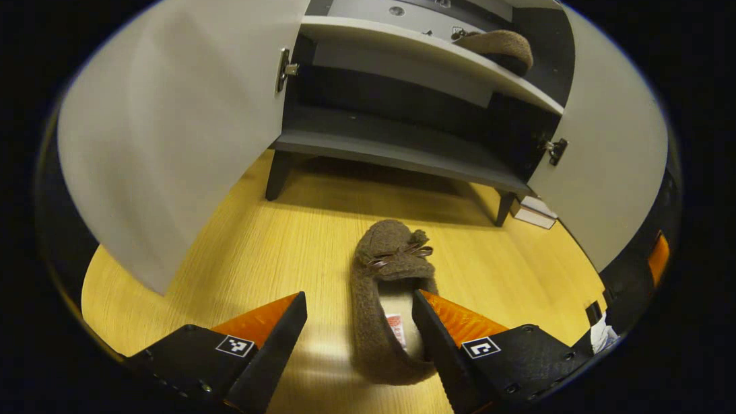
camera to the spot at <415, 110> longer than camera to the spot at <395, 73>? Yes or no? Yes.
camera to the spot at <436, 116> longer than camera to the spot at <351, 73>? Yes or no? Yes.
distance from camera to the spot at <390, 97>? In centimeters, please. 49.4
